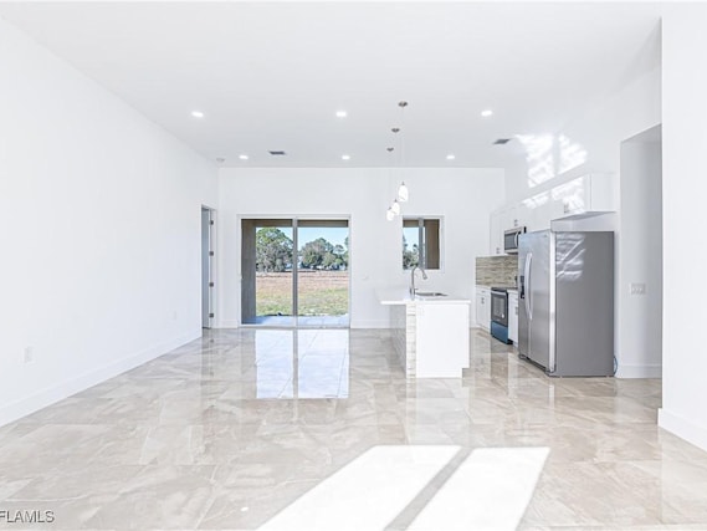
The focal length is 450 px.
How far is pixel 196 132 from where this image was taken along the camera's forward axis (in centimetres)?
630

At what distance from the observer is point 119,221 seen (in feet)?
16.8

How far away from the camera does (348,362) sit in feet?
18.4

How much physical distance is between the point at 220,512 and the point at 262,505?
20 centimetres

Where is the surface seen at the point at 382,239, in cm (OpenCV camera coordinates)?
(56, -50, 861)

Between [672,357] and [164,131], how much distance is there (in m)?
6.30

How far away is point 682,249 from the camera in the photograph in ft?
10.1

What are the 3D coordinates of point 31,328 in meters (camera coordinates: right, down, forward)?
(-2.66, 0.52, 3.77)

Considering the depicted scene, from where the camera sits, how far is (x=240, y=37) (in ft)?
12.1

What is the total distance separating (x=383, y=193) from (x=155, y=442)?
21.0 feet

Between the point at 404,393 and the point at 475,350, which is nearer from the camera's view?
the point at 404,393

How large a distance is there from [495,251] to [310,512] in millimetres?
6736

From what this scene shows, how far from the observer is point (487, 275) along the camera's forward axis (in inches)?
324

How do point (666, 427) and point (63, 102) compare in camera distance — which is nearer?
point (666, 427)

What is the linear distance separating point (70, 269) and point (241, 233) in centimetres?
456

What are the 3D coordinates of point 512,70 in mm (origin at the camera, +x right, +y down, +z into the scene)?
(1528, -1872, 4237)

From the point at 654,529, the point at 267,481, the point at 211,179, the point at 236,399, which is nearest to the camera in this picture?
the point at 654,529

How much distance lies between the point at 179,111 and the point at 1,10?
213 cm

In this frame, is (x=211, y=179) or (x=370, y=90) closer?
(x=370, y=90)

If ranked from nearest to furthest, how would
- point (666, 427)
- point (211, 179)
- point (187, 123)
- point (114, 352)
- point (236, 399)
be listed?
1. point (666, 427)
2. point (236, 399)
3. point (114, 352)
4. point (187, 123)
5. point (211, 179)

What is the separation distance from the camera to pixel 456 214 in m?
8.63

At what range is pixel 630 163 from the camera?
15.7ft

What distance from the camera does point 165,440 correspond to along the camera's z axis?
3.12 m
